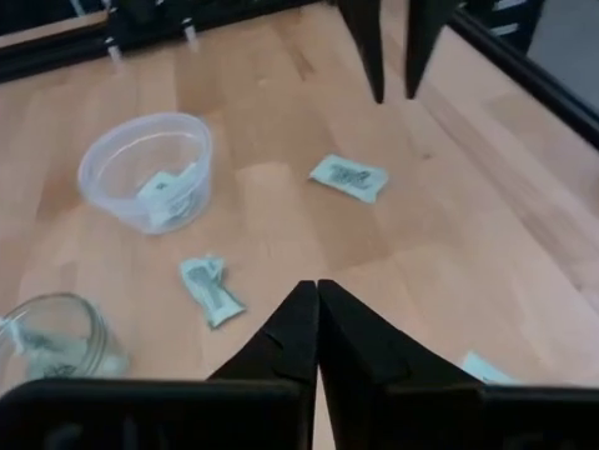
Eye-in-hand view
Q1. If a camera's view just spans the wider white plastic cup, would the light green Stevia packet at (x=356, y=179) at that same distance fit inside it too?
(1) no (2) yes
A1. (2)

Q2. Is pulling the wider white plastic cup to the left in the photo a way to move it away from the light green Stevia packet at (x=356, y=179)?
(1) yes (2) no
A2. (1)

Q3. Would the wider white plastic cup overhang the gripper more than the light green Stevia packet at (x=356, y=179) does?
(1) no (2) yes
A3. (2)

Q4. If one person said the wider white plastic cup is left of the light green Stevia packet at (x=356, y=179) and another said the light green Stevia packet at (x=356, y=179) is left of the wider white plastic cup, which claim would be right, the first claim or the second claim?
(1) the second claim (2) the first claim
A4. (2)

